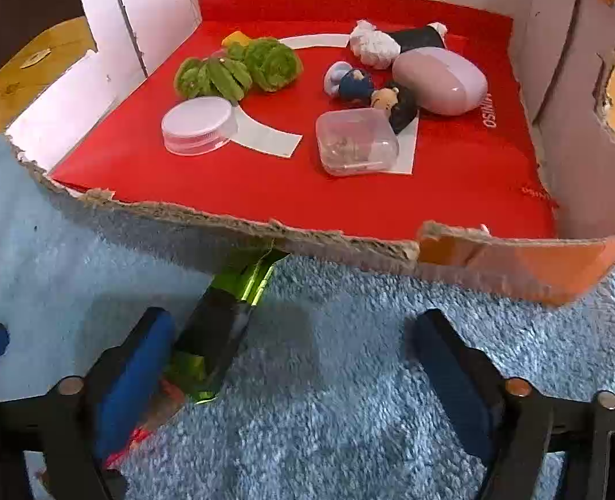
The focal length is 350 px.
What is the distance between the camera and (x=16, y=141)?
13.6 centimetres

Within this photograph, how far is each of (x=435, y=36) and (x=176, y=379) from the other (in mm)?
227

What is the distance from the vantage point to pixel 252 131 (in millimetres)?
170

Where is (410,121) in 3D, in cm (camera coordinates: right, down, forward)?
(5.0, -6.1, 15.7)

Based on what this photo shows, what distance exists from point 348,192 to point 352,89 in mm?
63

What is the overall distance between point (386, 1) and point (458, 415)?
25.4 cm

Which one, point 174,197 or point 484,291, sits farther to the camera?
point 174,197

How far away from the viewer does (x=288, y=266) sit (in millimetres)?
134

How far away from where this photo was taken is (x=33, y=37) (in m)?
0.809

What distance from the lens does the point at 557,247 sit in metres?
0.070

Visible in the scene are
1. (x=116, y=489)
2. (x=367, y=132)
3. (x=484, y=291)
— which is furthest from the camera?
(x=367, y=132)

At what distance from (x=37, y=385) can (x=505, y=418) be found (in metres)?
0.168

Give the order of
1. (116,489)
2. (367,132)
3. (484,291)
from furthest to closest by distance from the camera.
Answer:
(367,132), (484,291), (116,489)

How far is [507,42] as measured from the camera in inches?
7.62

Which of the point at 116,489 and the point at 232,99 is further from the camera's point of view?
the point at 232,99

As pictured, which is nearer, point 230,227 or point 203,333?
point 230,227

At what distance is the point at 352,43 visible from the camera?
7.68 inches

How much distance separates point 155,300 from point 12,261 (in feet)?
0.337

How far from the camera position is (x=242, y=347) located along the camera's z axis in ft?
0.394

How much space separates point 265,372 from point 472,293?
0.260ft

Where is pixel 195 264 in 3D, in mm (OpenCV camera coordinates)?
(-45, 6, 137)

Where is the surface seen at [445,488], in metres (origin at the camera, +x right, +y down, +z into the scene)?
(0.044, 0.077, 0.089)

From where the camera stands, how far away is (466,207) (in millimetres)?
133
